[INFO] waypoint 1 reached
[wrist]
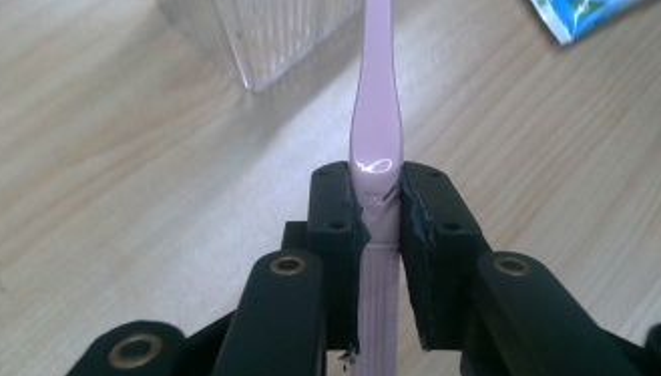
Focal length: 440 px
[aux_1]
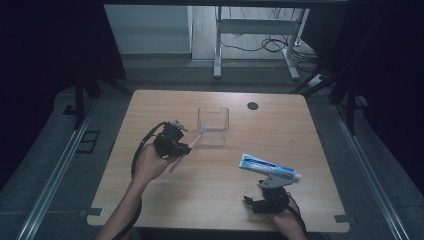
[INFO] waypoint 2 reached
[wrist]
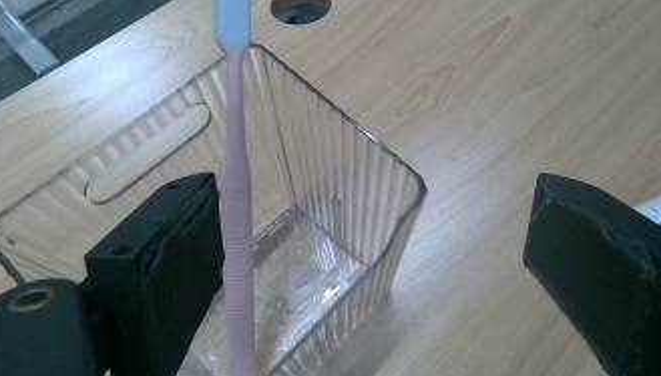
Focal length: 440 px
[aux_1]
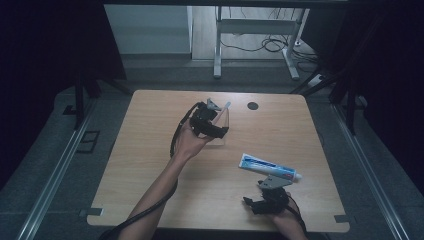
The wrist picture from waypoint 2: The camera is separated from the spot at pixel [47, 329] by 6cm.
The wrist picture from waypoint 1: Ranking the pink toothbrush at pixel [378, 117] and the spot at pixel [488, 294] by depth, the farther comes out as the pink toothbrush at pixel [378, 117].
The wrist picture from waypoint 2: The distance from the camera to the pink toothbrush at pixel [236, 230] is 18cm.
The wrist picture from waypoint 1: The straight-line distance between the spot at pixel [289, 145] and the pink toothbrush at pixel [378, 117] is 13cm.
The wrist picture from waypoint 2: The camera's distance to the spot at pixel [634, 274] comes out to 7cm.
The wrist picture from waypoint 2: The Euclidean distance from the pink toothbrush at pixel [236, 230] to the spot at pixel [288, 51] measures 19cm.
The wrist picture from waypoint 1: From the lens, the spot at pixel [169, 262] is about 20cm away.
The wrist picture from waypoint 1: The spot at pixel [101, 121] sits 22cm from the camera.
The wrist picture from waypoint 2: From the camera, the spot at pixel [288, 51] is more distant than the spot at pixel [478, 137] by 5cm.
